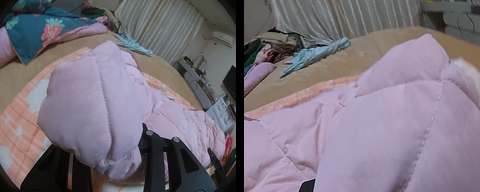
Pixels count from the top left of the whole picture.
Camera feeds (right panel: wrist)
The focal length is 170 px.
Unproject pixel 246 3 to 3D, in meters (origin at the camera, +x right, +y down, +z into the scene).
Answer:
(-1.938, -1.779, 2.077)

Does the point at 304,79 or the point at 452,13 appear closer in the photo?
the point at 304,79

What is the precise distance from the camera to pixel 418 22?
2411 millimetres

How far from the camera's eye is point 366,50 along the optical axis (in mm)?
888

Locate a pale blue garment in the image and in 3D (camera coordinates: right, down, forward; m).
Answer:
(313, 56), at (-0.296, -0.258, 0.988)

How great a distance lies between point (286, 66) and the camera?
1.281 metres

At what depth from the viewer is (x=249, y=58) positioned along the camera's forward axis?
1.622m

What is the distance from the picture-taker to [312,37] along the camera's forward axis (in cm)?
245.1

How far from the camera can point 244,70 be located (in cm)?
112.9

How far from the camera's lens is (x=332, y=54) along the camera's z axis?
41.05 inches

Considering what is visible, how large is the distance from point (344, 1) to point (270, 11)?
1221 mm

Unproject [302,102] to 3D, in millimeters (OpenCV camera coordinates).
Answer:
(-182, 15, 487)

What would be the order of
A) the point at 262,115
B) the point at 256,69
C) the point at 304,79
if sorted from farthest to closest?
the point at 256,69, the point at 304,79, the point at 262,115

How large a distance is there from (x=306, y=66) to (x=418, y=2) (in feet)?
7.349

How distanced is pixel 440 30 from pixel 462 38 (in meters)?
0.924

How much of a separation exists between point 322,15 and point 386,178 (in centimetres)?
265.1

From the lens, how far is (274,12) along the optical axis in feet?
7.000

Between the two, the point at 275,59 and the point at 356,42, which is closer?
the point at 356,42
